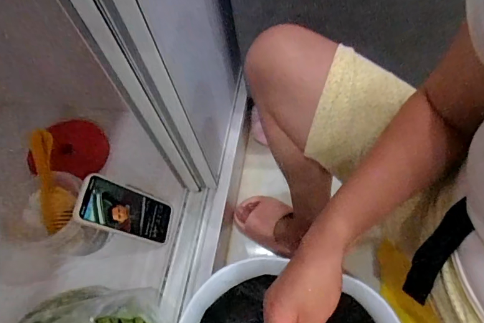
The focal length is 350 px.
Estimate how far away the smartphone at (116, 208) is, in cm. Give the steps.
Opposite edges: (78, 195), (170, 224)
Actual span across the line of sight ≈ 16.1 cm
Span in pixels = √((170 − 78)² + (224 − 195)²) = 96 px
Depth = focal length × actual span ÷ span in pixels = 350 × 16.1 ÷ 96 = 58.7 cm
